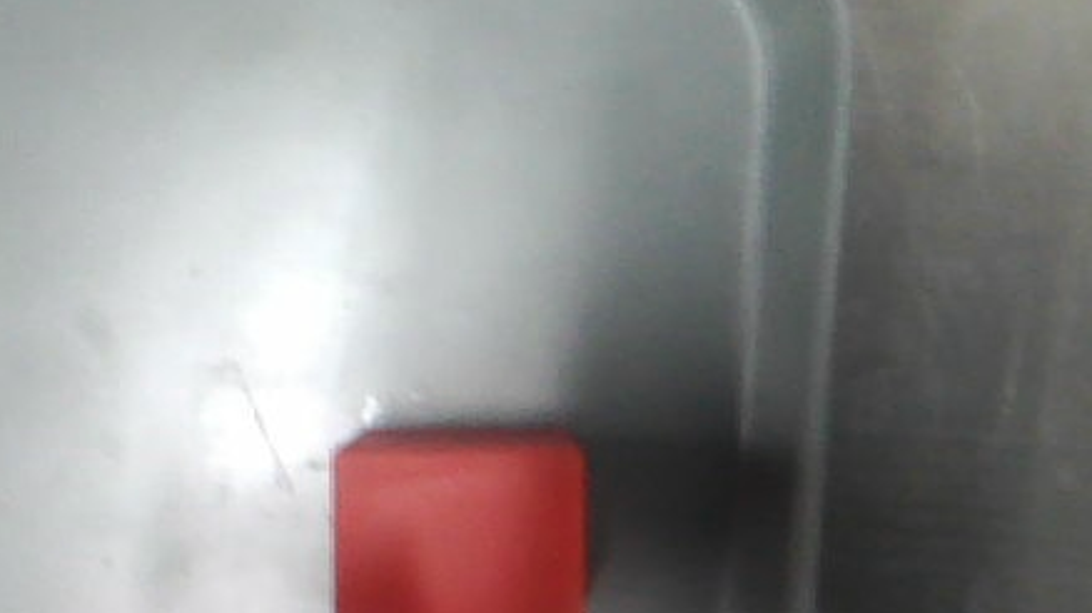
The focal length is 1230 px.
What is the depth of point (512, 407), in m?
0.20
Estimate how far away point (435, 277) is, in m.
0.20
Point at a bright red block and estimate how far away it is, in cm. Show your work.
Pixel: (462, 527)
Edges: (337, 564), (587, 564)
Size in pixels = 587 - 337 = 250 px
Actual size: about 3.3 cm
Depth = focal length * actual size / size in pixels = 1230 * 3.3 / 250 = 16.2 cm
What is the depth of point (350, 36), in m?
0.20
